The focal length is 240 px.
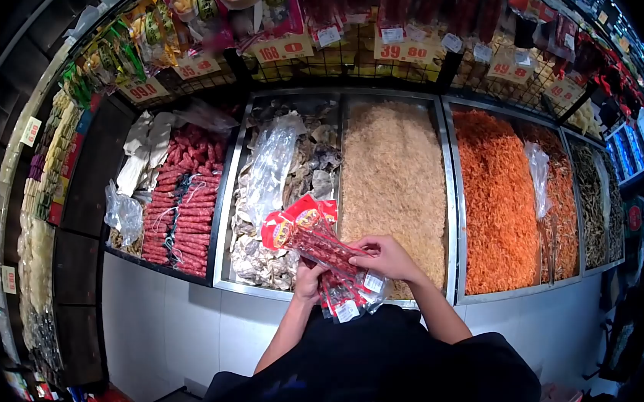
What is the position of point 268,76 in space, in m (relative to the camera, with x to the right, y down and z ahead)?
(-0.218, -0.514, 0.850)

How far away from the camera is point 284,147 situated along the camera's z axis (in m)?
0.65

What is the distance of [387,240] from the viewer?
43.5 cm

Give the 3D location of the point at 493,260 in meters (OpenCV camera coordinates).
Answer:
(0.591, 0.202, 0.632)

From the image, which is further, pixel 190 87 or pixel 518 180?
pixel 190 87

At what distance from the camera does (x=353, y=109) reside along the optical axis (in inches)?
34.65

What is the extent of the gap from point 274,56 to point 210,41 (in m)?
0.36

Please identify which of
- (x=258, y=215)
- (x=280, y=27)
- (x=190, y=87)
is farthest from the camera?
(x=190, y=87)

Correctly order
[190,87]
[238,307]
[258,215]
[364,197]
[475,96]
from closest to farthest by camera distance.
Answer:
[258,215]
[364,197]
[475,96]
[190,87]
[238,307]

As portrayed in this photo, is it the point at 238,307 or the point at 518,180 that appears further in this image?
the point at 238,307

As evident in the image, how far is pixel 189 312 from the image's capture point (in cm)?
161.5

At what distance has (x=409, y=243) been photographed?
2.070ft

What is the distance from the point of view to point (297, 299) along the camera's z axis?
47.8 cm

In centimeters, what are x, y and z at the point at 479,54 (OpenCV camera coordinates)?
(40.7, -37.8, 41.4)

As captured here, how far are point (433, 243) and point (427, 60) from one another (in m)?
0.65

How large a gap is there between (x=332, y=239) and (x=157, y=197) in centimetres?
80.1

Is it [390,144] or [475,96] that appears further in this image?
[475,96]

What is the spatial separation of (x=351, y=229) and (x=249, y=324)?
4.452 ft

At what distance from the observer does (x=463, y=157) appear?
2.438ft

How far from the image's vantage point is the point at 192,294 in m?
1.61

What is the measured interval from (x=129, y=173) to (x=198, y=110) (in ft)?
1.60

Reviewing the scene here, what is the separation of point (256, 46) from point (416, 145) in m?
0.65

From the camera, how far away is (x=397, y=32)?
443 mm
